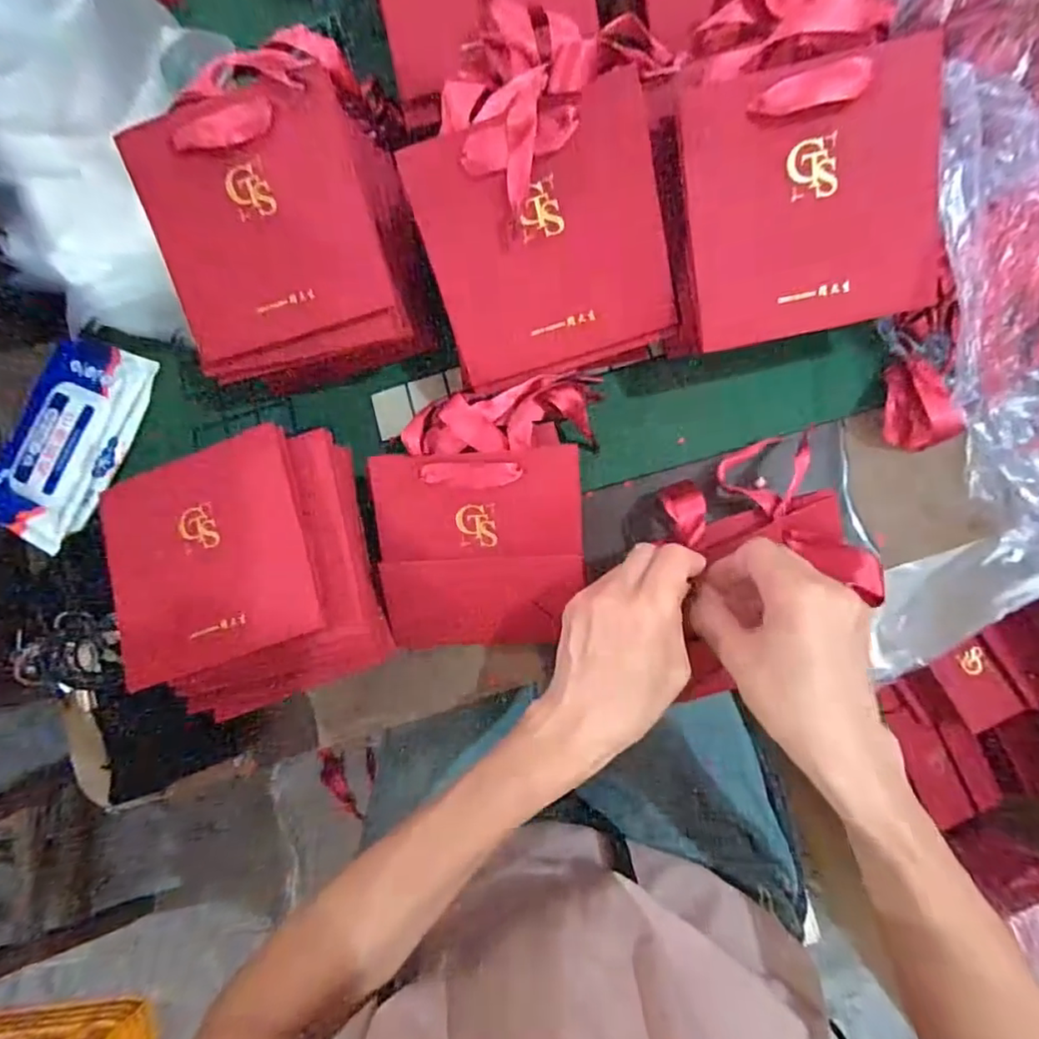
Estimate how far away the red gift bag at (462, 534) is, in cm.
38.3
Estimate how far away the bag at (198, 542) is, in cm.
36.5
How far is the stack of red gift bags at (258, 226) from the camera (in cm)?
38.4
